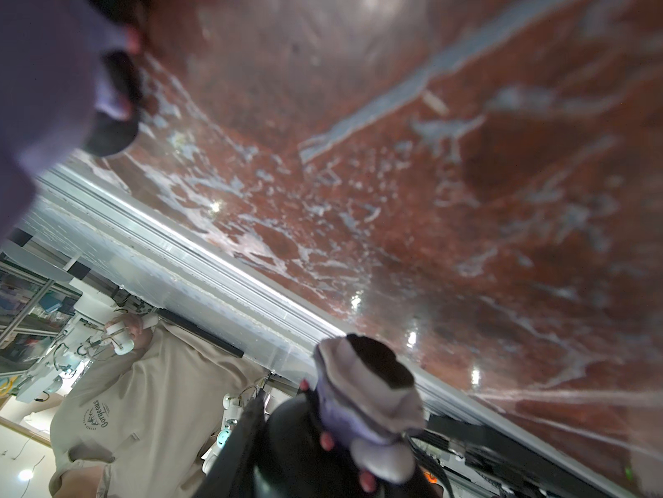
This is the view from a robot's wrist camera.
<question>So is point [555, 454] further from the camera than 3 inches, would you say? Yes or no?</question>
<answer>yes</answer>
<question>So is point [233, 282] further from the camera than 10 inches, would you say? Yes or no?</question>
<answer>no</answer>
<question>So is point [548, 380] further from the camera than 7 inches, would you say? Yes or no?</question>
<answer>no</answer>
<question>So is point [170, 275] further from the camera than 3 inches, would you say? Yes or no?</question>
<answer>yes</answer>
